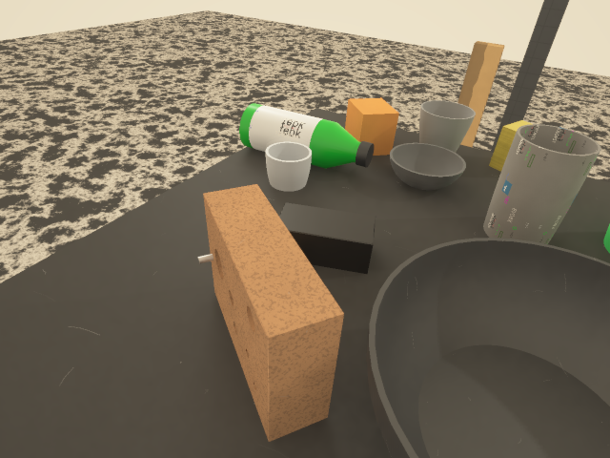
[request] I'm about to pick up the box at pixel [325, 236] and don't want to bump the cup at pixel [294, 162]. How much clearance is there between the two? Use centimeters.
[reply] Roughly 7 cm
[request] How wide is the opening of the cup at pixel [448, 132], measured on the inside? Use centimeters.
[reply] Roughly 7 cm
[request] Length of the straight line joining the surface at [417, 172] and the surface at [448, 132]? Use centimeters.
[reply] Roughly 6 cm
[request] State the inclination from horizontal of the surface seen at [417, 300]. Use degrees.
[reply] Roughly 63°
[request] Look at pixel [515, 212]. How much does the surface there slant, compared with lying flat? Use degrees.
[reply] Roughly 88°
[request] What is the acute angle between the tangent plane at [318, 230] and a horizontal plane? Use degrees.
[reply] Roughly 2°
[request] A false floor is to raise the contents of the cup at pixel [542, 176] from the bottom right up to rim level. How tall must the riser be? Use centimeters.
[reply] Roughly 10 cm
